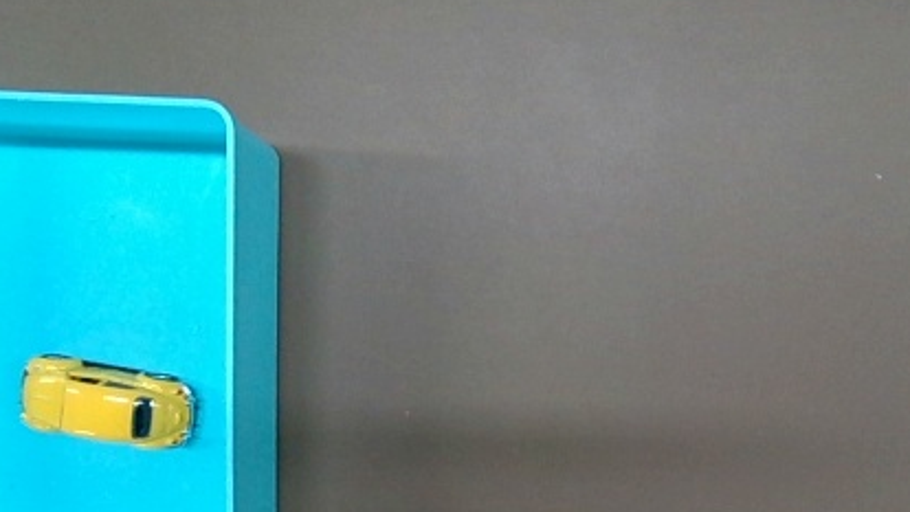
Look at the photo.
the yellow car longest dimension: 0.101 metres
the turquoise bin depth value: 0.534 metres
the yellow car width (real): 0.048 metres
